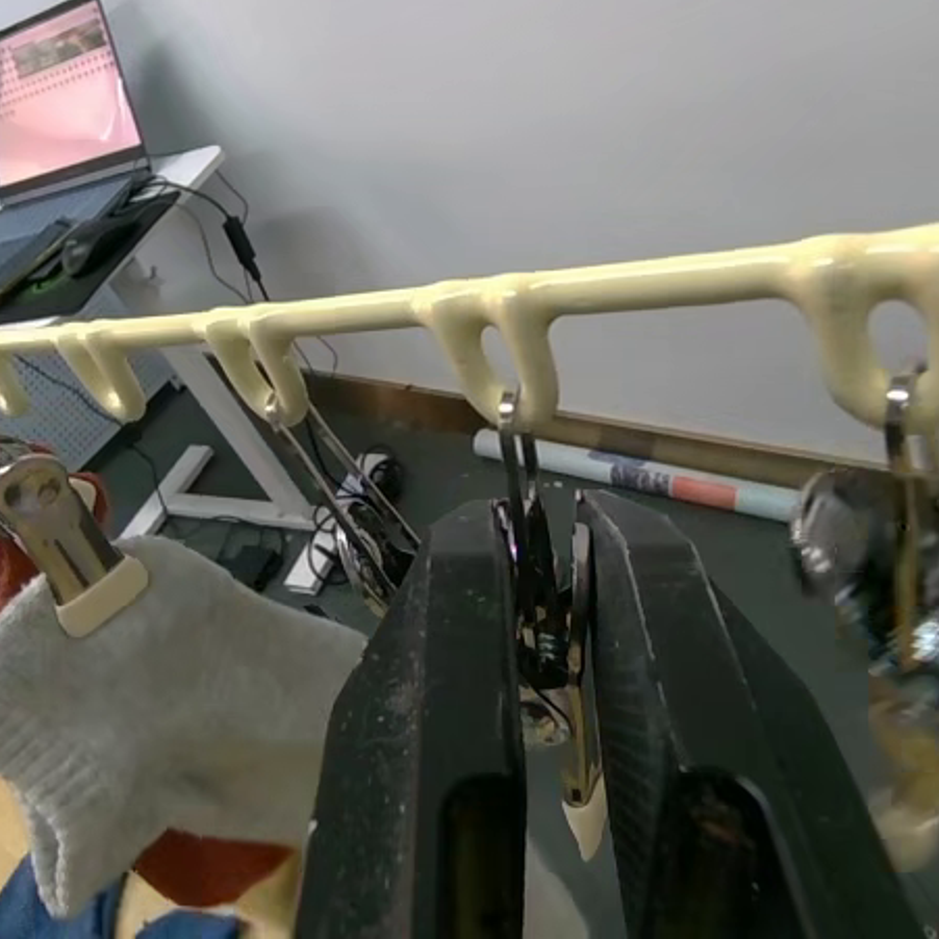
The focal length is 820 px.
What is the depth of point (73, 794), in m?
0.186
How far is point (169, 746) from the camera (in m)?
0.206
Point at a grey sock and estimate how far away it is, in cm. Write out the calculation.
Location: (173, 719)
Edge pixels: (25, 815), (303, 614)
Span in the image = √((303 − 25)² + (815 − 614)²) = 343 px
Real span ≈ 8.7 cm
Depth = focal length × real span ÷ span in the image = 820 × 8.7 ÷ 343 = 20.8 cm
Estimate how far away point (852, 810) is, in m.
0.060
